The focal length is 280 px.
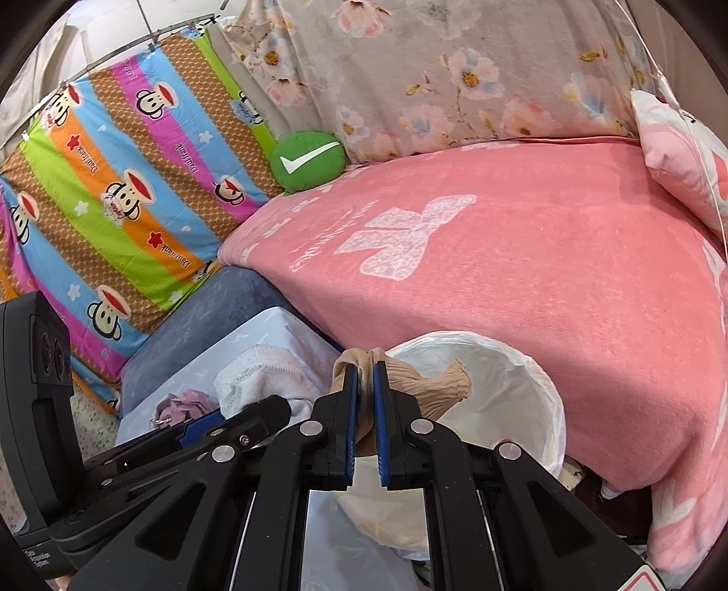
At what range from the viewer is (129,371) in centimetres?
77.5

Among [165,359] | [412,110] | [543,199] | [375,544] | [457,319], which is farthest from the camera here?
[412,110]

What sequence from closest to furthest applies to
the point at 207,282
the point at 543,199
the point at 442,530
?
1. the point at 442,530
2. the point at 543,199
3. the point at 207,282

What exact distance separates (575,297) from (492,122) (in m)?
0.69

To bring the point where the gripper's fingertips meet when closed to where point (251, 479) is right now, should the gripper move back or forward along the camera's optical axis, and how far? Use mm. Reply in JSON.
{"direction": "back", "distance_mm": 67}

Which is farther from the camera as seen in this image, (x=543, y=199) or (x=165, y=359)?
(x=165, y=359)

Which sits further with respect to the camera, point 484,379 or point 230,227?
point 230,227

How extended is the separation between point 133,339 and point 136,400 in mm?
383

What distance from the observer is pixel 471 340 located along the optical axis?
0.31m

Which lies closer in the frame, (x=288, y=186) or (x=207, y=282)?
(x=207, y=282)

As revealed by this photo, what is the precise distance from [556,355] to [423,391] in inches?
7.38

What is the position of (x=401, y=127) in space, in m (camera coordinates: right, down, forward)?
(0.128, -0.655, 0.880)

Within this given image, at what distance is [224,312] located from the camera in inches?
32.10

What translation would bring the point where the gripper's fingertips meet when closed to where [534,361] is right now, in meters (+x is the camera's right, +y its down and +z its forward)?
(0.173, 0.021, 0.122)

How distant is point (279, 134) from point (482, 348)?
1347 mm

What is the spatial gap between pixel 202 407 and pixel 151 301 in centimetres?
81.3

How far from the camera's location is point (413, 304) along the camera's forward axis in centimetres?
37.6

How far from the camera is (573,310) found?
24.7 centimetres

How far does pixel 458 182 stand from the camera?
1.922ft

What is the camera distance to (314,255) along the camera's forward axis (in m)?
0.61

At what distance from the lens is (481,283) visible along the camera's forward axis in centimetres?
34.1

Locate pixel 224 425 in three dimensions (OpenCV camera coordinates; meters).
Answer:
(-0.065, 0.055, 0.111)

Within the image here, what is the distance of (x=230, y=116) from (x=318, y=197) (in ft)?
2.07

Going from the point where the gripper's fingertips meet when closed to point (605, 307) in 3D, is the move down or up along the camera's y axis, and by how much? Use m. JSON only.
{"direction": "up", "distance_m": 0.035}

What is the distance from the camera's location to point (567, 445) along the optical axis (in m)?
0.28

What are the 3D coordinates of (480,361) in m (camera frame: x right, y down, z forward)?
(0.142, 0.068, 0.326)

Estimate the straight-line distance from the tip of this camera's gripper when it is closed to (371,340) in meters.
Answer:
0.38
